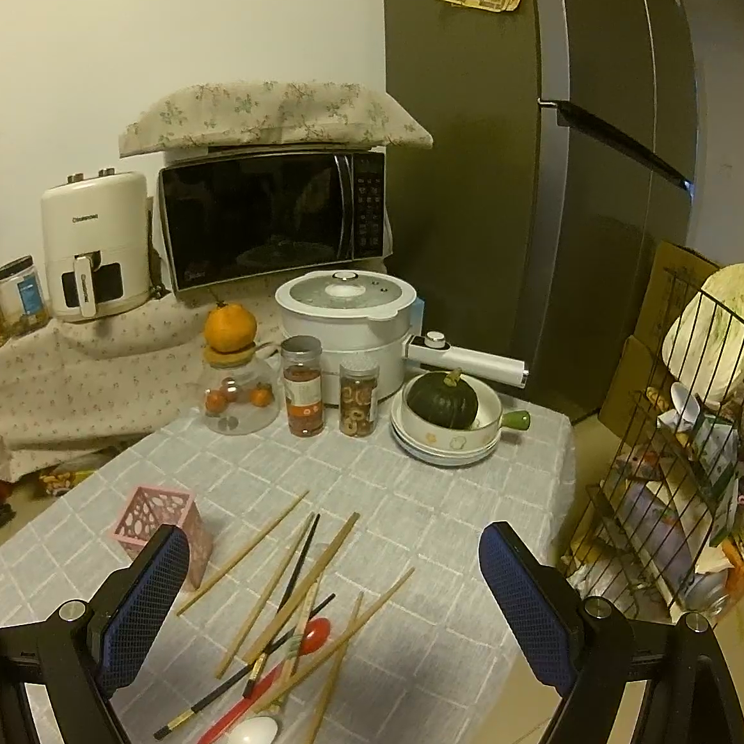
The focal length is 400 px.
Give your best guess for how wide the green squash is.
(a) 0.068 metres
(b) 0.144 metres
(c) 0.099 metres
(c) 0.099 metres
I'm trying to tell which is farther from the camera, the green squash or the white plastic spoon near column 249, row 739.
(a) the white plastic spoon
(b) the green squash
(b) the green squash
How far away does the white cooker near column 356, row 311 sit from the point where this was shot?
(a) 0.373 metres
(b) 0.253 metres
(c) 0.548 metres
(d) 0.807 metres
(c) 0.548 metres
